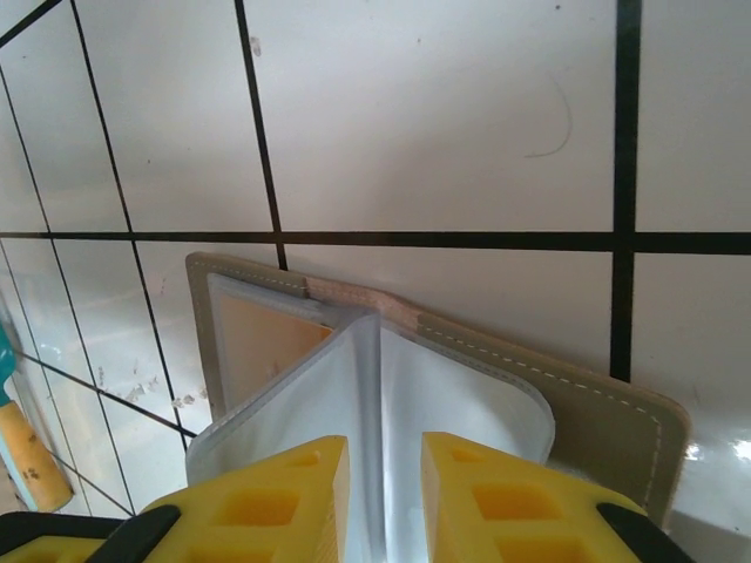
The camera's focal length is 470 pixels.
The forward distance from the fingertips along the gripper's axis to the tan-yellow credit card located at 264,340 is 7 cm.
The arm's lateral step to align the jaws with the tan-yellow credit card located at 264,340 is 4 cm to the left.
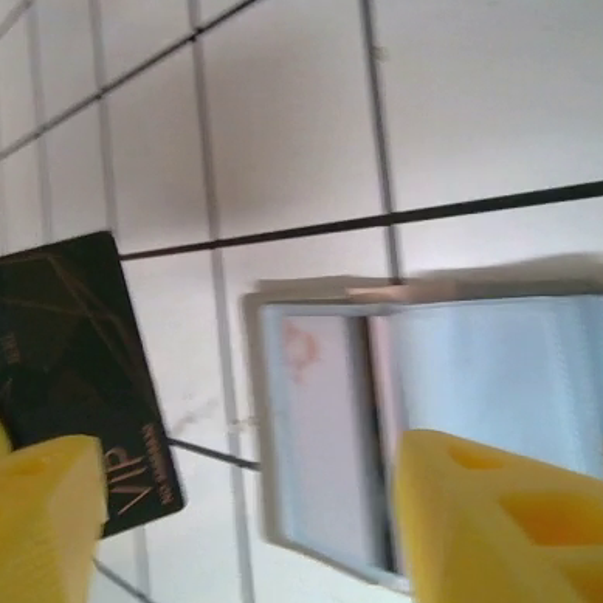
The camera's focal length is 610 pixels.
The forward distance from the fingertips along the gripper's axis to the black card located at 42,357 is 6 cm.
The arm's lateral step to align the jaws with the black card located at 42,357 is 5 cm to the left.
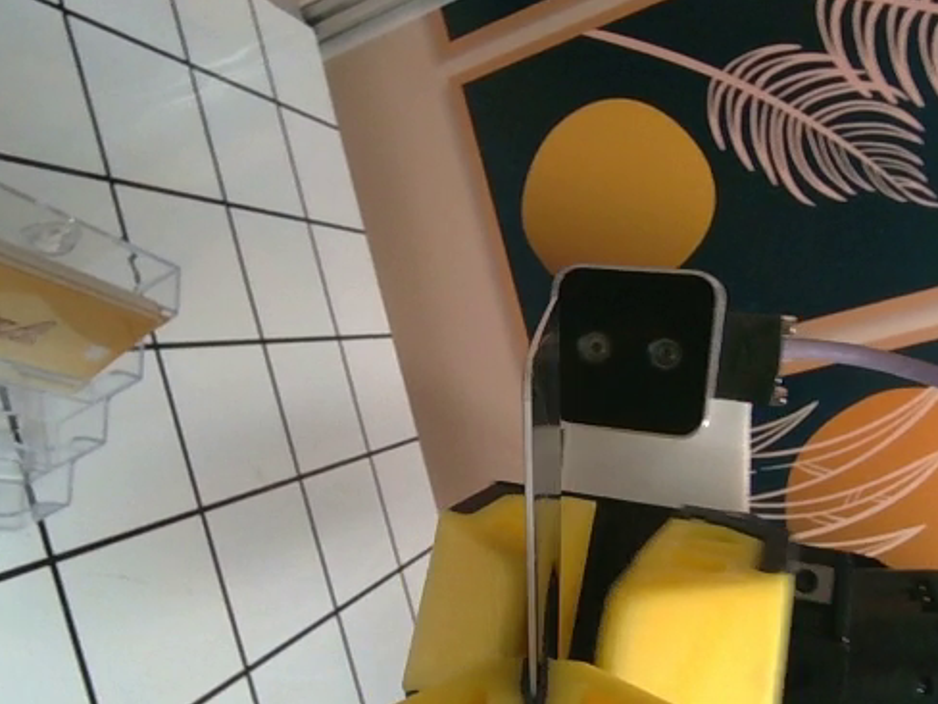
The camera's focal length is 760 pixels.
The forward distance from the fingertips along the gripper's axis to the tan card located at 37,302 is 20 cm.
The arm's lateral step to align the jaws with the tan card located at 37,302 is 18 cm to the left.
